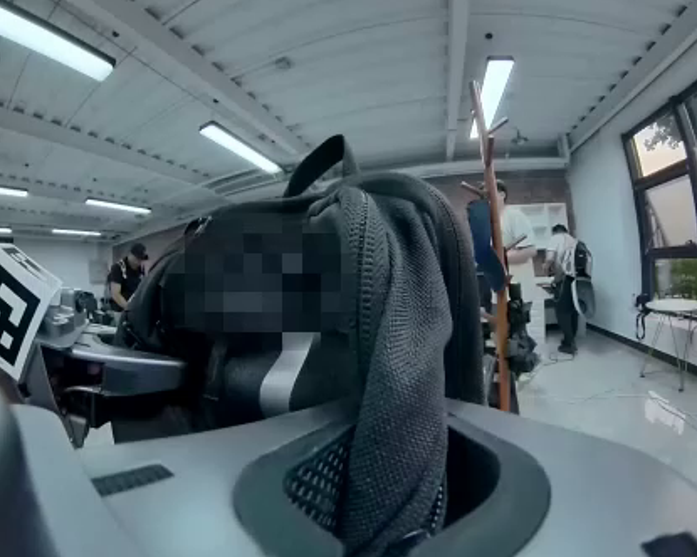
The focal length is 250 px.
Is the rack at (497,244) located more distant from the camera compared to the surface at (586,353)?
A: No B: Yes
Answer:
A
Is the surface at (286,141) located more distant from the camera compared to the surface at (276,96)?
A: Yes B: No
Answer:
A
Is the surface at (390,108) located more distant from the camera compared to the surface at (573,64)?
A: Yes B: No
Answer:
A
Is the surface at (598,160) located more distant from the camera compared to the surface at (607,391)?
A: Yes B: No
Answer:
A
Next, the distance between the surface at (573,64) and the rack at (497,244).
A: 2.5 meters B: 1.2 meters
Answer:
A
